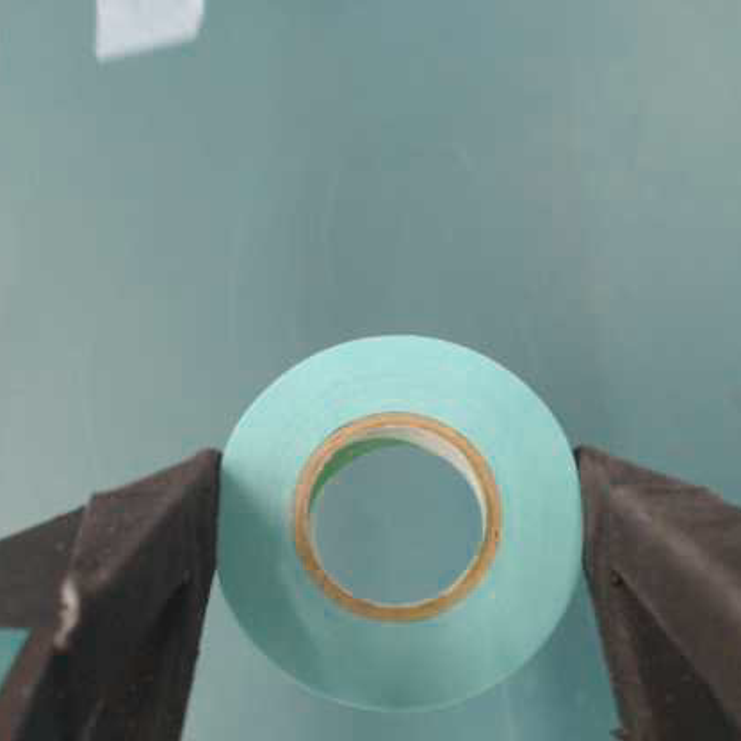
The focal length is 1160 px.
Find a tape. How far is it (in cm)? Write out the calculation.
Location: (364, 396)
Edges: (400, 337), (400, 708)
Span in pixels = 708 - 337 = 371 px
Actual span ≈ 5.2 cm
Depth = focal length * actual span / span in pixels = 1160 * 5.2 / 371 = 16.3 cm
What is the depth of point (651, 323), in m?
0.24
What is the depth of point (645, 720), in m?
0.13
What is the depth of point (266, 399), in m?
0.16
